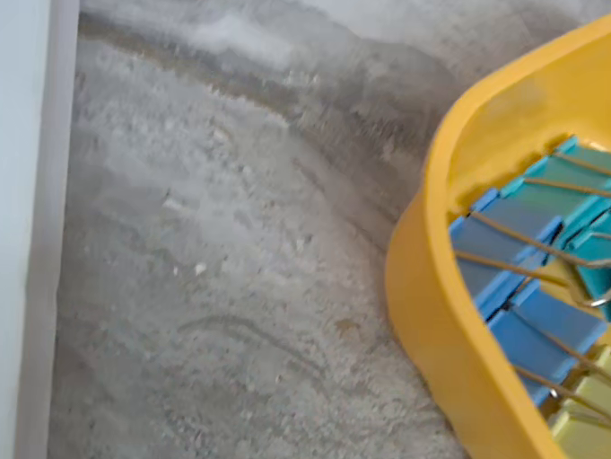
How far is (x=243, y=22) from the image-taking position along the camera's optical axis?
22.5 centimetres

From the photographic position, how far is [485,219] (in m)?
0.206

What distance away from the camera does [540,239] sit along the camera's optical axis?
194 mm

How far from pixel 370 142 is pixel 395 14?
0.181 feet

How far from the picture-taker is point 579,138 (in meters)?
0.231

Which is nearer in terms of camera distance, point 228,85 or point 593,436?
point 593,436

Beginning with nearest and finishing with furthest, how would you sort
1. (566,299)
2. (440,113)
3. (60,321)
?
1. (60,321)
2. (566,299)
3. (440,113)

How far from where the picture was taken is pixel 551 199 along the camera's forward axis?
0.682 ft

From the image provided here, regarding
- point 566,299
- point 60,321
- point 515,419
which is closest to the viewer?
point 515,419

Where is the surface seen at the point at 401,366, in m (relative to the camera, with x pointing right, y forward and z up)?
(0.033, 0.198, -0.043)

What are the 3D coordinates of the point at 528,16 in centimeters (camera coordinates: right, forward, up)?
(9.9, 25.9, 8.7)

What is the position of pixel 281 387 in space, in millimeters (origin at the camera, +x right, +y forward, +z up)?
(-6, 188, -46)

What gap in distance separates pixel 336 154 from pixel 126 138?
68 millimetres

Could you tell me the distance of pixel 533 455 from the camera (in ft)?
0.441

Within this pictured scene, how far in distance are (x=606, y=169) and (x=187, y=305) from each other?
15.5 cm

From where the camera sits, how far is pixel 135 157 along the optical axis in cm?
20.1

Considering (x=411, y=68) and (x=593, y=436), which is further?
(x=411, y=68)

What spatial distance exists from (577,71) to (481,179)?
0.050 meters

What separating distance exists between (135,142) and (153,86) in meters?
0.020

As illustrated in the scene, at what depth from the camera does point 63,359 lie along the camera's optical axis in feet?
0.584

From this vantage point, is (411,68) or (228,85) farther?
(411,68)

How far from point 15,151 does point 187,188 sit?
0.196ft

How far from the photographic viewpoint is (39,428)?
0.557ft
